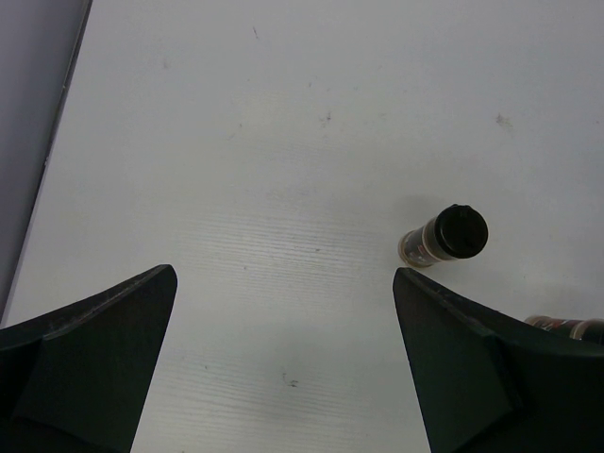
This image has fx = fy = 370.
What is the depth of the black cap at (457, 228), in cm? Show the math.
Actual size ≈ 3.8 cm
Endpoints: (442, 213), (479, 250)
Size in the image = √((479 − 442)² + (250 − 213)²) = 52 px
Distance from the camera = focal length × actual size / size in the image = 370 × 3.8 / 52 = 27.0 cm
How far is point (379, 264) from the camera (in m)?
0.37
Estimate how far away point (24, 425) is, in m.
0.07
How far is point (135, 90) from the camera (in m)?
0.40
